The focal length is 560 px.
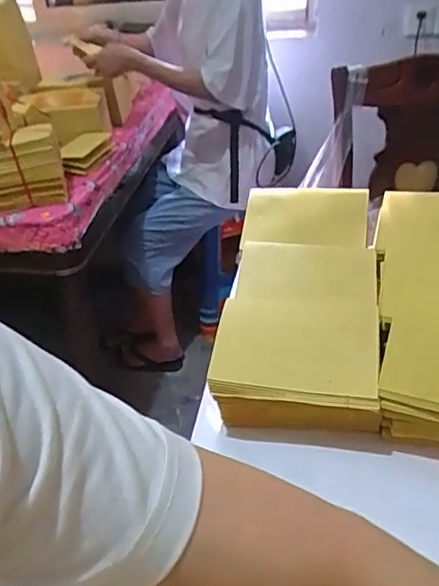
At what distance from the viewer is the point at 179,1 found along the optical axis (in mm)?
1507

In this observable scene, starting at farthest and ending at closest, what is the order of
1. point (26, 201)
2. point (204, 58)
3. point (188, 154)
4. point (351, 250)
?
point (188, 154) → point (204, 58) → point (26, 201) → point (351, 250)

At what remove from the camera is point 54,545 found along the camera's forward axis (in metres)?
0.186

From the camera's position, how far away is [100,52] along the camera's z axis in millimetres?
1515

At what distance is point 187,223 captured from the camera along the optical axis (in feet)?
5.777

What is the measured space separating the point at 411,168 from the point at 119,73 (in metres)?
0.805

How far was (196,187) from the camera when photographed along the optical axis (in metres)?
1.677

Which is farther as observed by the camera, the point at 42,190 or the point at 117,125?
the point at 117,125

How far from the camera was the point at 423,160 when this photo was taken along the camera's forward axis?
1.500m

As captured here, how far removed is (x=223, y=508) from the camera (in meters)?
0.217

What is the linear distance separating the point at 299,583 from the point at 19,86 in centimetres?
170.0

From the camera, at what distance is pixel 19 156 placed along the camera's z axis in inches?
47.63

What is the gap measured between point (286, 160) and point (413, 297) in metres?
1.218

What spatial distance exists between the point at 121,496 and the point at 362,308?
1.513 ft

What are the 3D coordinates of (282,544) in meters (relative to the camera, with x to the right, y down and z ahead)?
(0.025, 0.100, 0.223)

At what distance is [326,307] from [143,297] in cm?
128.6

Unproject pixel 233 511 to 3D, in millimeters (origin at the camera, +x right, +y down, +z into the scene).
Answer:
(6, 86, 219)

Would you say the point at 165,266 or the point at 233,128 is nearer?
the point at 233,128

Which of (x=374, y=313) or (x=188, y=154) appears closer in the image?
(x=374, y=313)

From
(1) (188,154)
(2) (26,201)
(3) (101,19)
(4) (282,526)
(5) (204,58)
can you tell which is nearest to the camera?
(4) (282,526)

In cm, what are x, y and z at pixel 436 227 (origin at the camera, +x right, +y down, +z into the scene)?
(27.0, -8.1, 71.2)

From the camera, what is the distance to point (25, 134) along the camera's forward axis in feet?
3.992

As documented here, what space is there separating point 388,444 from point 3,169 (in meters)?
0.976
